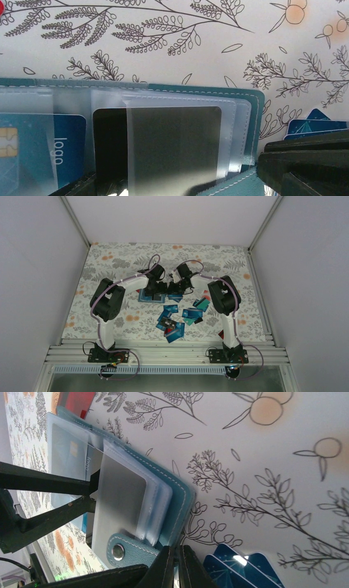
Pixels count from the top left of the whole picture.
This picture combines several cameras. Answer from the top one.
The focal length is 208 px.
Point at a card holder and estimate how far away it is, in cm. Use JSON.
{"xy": [254, 101], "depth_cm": 10.4}
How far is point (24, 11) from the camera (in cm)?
7.8
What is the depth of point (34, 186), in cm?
8.0
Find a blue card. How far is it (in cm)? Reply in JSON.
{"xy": [68, 142], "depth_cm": 8.2}
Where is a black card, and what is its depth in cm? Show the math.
Pixel: (110, 142)
Opposite edges: (96, 166), (217, 164)
Apparent size = √((217 − 96)² + (166 − 164)²) = 121 px
True size ≈ 5.4 cm
Distance = focal length × true size / apparent size = 208 × 5.4 / 121 = 9.3 cm
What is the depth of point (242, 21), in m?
0.098
